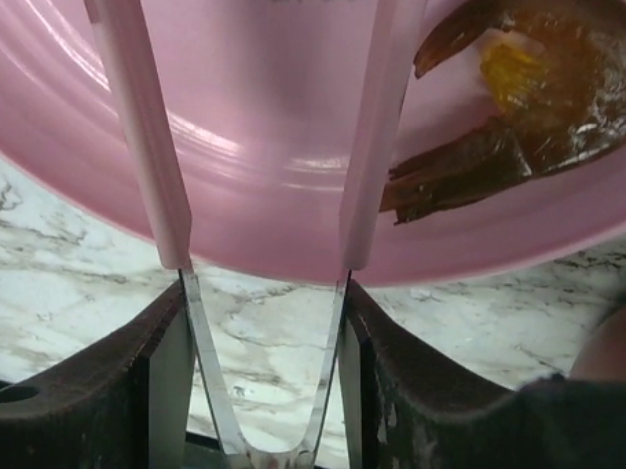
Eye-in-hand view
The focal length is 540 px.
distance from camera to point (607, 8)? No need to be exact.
0.11 m
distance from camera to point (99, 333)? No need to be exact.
0.28 m
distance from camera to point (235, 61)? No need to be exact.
0.14 m
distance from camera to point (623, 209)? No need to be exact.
0.12 m
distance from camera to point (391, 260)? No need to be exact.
0.15 m
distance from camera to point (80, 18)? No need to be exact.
0.14 m
